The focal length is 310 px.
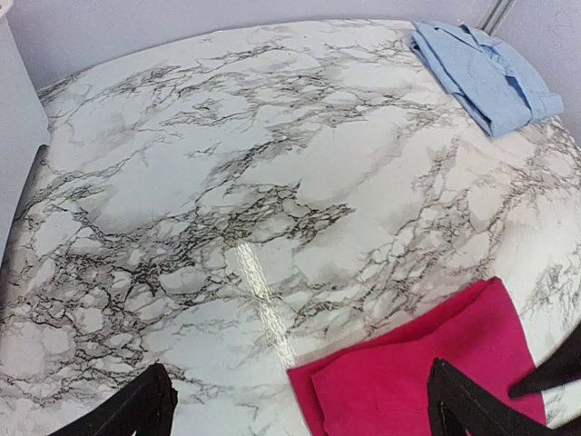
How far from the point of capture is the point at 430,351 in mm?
221

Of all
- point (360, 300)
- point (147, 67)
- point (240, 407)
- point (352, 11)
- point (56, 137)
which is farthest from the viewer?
point (352, 11)

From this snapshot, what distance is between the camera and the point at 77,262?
22.7cm

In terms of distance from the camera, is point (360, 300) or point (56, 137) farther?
point (56, 137)

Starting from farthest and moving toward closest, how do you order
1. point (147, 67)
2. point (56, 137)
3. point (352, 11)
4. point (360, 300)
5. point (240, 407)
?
point (352, 11) > point (147, 67) > point (56, 137) > point (360, 300) > point (240, 407)

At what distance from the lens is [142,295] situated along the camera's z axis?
22.6 cm

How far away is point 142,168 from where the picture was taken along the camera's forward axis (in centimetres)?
27.2

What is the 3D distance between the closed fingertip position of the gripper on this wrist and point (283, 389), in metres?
0.142

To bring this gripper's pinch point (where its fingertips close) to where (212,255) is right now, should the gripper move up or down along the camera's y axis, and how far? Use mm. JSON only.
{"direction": "up", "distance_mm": 27}

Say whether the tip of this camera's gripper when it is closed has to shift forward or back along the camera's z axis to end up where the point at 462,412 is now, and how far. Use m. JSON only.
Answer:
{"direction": "back", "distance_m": 0.027}

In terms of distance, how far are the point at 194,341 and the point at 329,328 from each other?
109mm

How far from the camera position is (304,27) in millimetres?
401

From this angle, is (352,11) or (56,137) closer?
(56,137)

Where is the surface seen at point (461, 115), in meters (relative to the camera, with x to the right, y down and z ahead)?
(0.232, -0.152, 0.370)

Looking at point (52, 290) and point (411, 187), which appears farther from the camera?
point (411, 187)

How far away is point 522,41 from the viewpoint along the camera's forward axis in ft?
1.575

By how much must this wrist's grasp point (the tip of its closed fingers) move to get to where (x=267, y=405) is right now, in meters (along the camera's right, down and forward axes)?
(-0.023, 0.086, 0.114)

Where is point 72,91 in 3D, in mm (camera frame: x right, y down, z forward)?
(-295, -175, 303)

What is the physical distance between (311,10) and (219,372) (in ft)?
1.624

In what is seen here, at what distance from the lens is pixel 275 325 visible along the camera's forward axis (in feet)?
0.766

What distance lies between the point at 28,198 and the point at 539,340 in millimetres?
584

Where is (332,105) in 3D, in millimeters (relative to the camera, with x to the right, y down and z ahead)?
(42, -137, 335)

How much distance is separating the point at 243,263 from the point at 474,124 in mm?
361

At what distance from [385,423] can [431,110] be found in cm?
36.5

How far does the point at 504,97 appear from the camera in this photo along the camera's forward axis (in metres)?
0.368

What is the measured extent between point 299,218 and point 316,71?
0.209 metres

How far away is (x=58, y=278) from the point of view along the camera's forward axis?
0.218 meters
